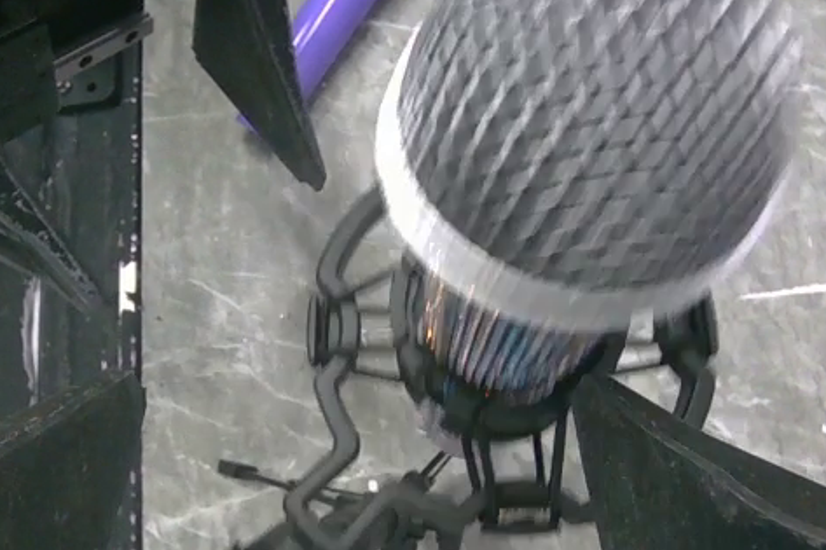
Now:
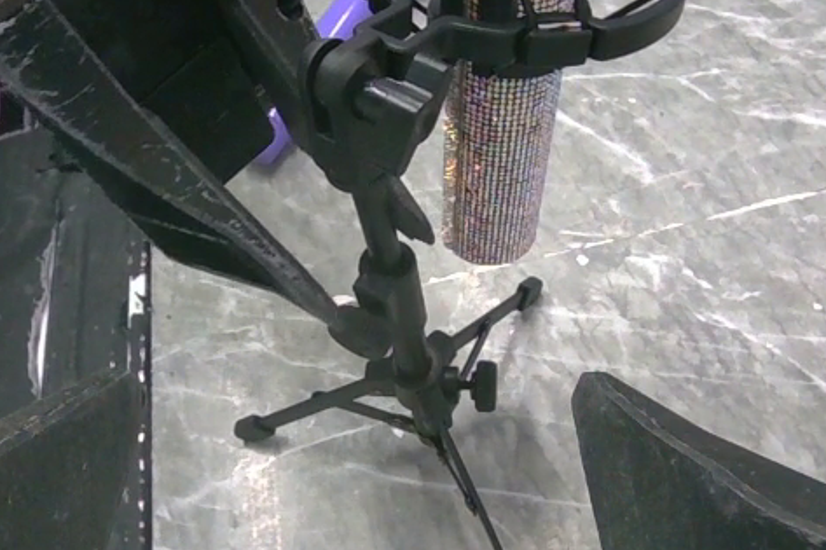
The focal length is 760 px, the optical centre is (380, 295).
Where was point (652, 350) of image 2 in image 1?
hidden
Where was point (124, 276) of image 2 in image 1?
[115, 261]
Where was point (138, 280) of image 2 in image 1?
[129, 268]
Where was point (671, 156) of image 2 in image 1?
hidden
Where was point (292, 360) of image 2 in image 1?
[278, 391]
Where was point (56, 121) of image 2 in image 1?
moved
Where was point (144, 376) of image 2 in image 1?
[137, 381]
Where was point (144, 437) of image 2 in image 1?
[138, 444]
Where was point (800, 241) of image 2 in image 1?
out of view
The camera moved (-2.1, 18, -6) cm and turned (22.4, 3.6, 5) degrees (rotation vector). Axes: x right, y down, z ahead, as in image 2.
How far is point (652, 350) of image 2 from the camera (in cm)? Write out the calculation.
Same point in image 1: hidden, so can't triangulate
Estimated depth ≈ 39.5 cm
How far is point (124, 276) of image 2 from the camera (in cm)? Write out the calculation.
Same point in image 1: (115, 261)
Lens distortion: small
With the camera's turn undone = (115, 261) rotated by (-22.4, -3.6, -5) degrees = (51, 601)
Parallax in y = 601 - 276 = 325 px
Pixels from centre = 601 - 295 = 306 px
Depth = (focal length × move down - pixels from centre × move ahead) / parallax = (760 × 18 - 306 × (-6)) / 325 = (13680 - (-1836)) / 325 = 15516 / 325 = 47.7 cm
